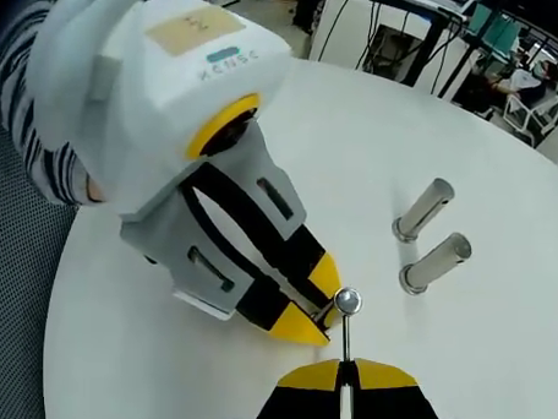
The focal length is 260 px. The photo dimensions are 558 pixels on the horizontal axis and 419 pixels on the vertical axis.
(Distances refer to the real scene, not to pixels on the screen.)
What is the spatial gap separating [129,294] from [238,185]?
0.12m

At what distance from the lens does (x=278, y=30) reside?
8.632ft

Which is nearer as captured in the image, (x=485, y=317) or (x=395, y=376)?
(x=395, y=376)

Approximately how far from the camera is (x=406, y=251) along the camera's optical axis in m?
0.20

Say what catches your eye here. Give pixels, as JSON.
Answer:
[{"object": "thin cotter pin", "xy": [344, 336]}]

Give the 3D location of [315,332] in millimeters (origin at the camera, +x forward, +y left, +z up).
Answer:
(130, -18, -67)

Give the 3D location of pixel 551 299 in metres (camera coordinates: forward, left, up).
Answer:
(0.175, -0.342, -0.103)

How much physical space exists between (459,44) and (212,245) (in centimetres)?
199.5

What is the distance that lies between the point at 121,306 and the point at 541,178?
70.8 centimetres

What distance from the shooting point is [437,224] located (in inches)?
8.65

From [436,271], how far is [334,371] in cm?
10.9

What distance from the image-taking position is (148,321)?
0.15m

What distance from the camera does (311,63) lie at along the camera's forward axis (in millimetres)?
393

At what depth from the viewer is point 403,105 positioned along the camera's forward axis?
349 millimetres

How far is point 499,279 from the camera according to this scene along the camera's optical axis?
188 mm

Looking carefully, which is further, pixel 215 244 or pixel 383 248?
pixel 383 248

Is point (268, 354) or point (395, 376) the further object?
point (268, 354)

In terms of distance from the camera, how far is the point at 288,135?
10.55 inches
